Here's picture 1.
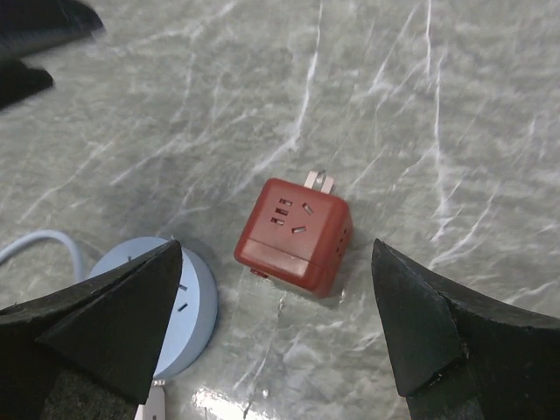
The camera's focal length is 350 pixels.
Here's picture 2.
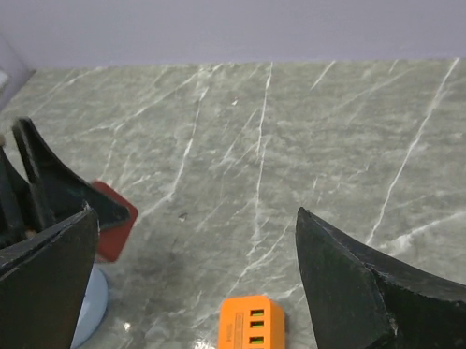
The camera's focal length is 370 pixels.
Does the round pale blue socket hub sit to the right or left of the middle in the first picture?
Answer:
left
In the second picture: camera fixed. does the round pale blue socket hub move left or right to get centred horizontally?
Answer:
right
